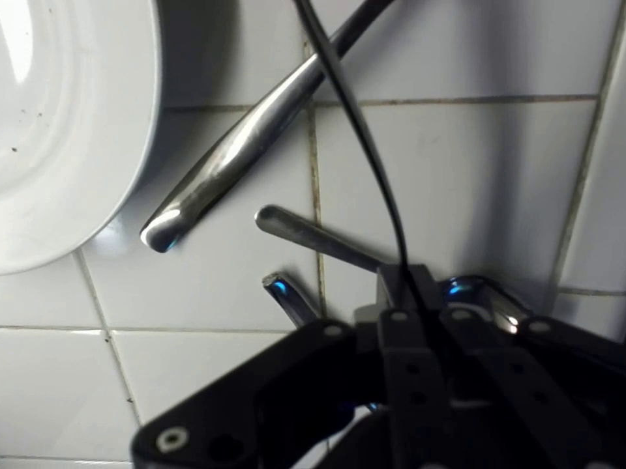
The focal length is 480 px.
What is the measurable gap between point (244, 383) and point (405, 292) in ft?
0.205

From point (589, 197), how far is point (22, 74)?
0.708 ft

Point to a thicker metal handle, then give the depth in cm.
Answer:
[244, 137], 18.1 cm

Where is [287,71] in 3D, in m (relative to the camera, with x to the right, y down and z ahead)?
(-0.009, -0.059, 0.172)

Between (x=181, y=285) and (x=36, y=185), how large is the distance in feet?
0.239

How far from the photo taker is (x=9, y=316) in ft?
0.800

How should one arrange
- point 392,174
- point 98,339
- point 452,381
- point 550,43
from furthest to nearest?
point 98,339
point 392,174
point 550,43
point 452,381

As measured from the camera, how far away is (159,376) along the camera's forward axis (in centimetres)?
25.6

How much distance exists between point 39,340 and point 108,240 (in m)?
0.081

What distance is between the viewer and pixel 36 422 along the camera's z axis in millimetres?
284

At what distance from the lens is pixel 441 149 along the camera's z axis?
180mm

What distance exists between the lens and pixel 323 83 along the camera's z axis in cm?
17.3

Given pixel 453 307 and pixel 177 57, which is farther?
pixel 177 57

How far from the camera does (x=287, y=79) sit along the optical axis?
170 mm

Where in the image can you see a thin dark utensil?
(354, 111)

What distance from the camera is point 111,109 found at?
0.164 meters

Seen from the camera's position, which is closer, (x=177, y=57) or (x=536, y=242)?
(x=177, y=57)

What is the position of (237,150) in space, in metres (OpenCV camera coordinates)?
(-0.029, -0.032, 0.184)

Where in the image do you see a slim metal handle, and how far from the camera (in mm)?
(317, 241), 201 mm

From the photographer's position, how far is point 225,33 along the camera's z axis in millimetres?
167

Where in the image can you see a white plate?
(123, 143)
